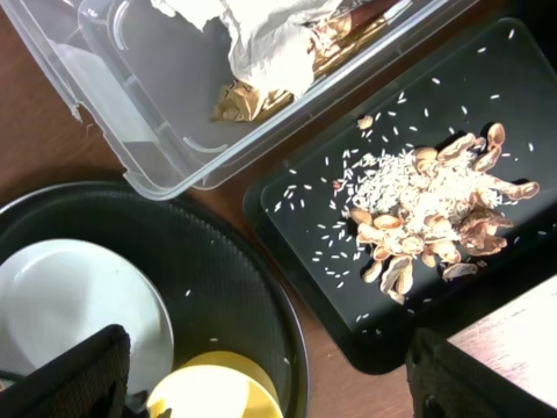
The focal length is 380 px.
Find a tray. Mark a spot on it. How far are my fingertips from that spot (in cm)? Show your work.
Where the fingertips would meet: at (264, 346), depth ≈ 9.5 cm
Tray: at (503, 69), depth ≈ 29.5 cm
Ahead = object depth - fingertip depth = 29.5 - 9.5 = 20.0 cm
Right of the fingertips ≈ 18.7 cm
Down from the fingertips ≈ -14.4 cm
Straight-line distance = √(ahead² + right² + down²) = √(20.0² + 18.7² + (-14.4)²) = 30.9 cm
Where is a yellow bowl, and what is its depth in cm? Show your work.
Position in the image: (221, 388)
Edge pixels: (158, 384), (272, 384)
Span in the image = 272 - 158 = 114 px
True span ≈ 9.9 cm
Distance from the camera = focal length · true span / span in the image = 380 · 9.9 / 114 = 33.0 cm
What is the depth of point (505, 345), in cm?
32.6
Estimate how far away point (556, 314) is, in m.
0.318
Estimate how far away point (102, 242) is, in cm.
34.6
